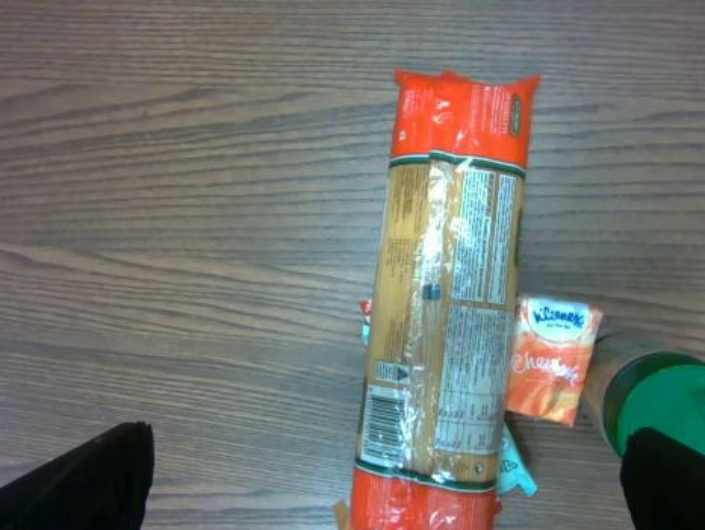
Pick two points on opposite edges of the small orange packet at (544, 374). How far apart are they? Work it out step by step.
Actual span ≈ 7.4 cm
Opposite edges: (535, 416), (561, 300)
Span in pixels = √((561 − 535)² + (416 − 300)²) = 119 px
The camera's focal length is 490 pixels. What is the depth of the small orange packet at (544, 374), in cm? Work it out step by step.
Depth = focal length × actual span ÷ span in pixels = 490 × 7.4 ÷ 119 = 30.5 cm
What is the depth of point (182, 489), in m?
0.359
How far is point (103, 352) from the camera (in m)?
0.360
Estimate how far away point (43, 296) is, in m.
0.362
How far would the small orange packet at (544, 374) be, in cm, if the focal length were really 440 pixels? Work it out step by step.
Depth = focal length × actual span ÷ span in pixels = 440 × 7.4 ÷ 119 = 27.4 cm
